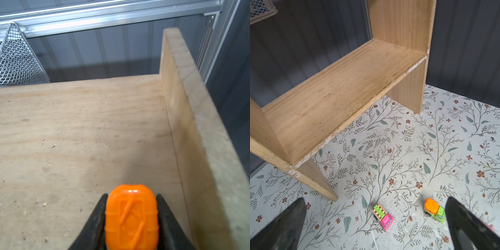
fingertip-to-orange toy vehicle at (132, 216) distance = 2.8 cm.
